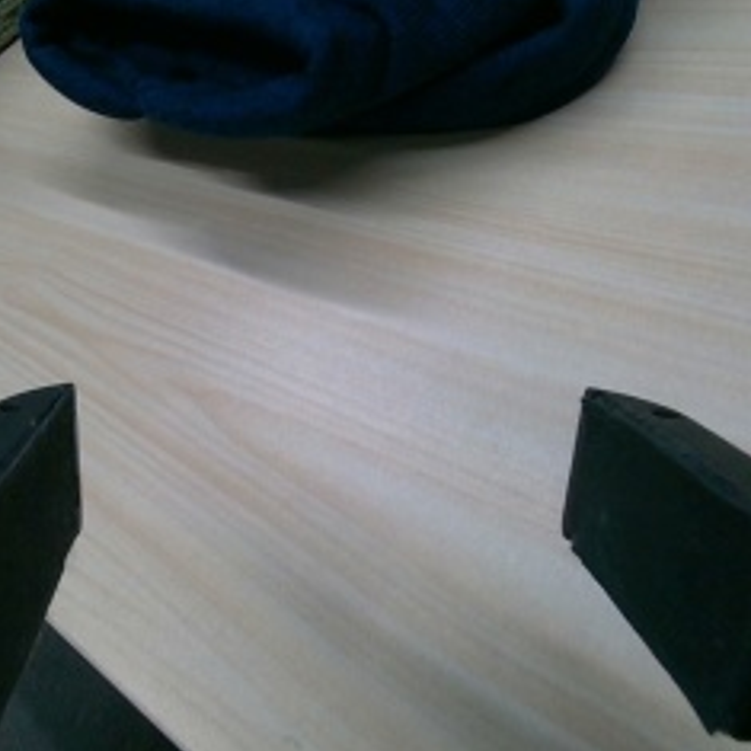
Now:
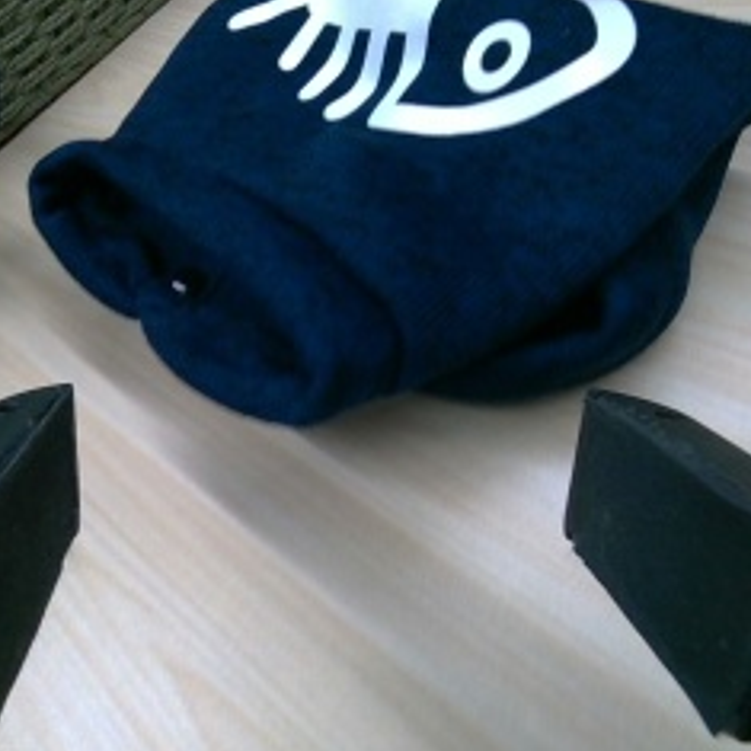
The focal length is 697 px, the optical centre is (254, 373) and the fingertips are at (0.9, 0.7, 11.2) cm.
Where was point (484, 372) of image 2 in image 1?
[463, 79]
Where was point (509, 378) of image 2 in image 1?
[487, 82]
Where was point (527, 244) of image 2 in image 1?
out of view
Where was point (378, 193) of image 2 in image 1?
out of view
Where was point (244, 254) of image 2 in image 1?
out of view
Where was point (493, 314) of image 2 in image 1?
[467, 10]
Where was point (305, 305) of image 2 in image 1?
[297, 8]
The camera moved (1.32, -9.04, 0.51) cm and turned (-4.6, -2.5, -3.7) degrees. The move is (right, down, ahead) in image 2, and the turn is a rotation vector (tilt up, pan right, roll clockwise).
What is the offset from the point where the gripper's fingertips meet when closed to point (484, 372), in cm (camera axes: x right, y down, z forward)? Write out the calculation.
Same point in image 1: (463, 79)
Lens distortion: small
With the camera's turn undone = (463, 79) rotated by (4.6, 2.5, 3.7) degrees = (527, 22)
Disparity in y = 22 − 372 = -350 px
Pixels from centre = 22 − 373 = -351 px
Depth = (focal length × move down − pixels from centre × move ahead) ÷ disparity = (697 × (-9.04) − (-351) × 0.51) ÷ (-350) = (-6300.88 − (-179.01)) ÷ (-350) = -6121.87 ÷ (-350) = 17.5 cm
Right of the camera = (x − centre x) × depth ÷ focal length = (484 − 254) × 17.5 ÷ 697 = 5.8 cm
Down from the camera = (y − centre y) × depth ÷ focal length = (372 − 373) × 17.5 ÷ 697 = 0.0 cm
From the fingertips = (right, down, depth) − fingertips = (5.8, 0.0, 17.5) − (0.9, 0.7, 11.2) = (4.9, -0.7, 6.3) cm
Between the fingers? no
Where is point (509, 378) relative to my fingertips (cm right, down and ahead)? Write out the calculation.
Same point in image 1: (487, 82)
Lens distortion: small
With the camera's turn undone = (487, 82) rotated by (4.6, 2.5, 3.7) degrees = (552, 26)
Disparity in y = 26 − 378 = -352 px
Pixels from centre = 26 − 373 = -347 px
Depth = (focal length × move down − pixels from centre × move ahead) ÷ disparity = (697 × (-9.04) − (-347) × 0.51) ÷ (-352) = (-6300.88 − (-176.97)) ÷ (-352) = -6123.91 ÷ (-352) = 17.4 cm
Right of the camera = (x − centre x) × depth ÷ focal length = (509 − 254) × 17.4 ÷ 697 = 6.4 cm
Down from the camera = (y − centre y) × depth ÷ focal length = (378 − 373) × 17.4 ÷ 697 = 0.1 cm
From the fingertips = (right, down, depth) − fingertips = (6.4, 0.1, 17.4) − (0.9, 0.7, 11.2) = (5.5, -0.6, 6.2) cm
Between the fingers? no
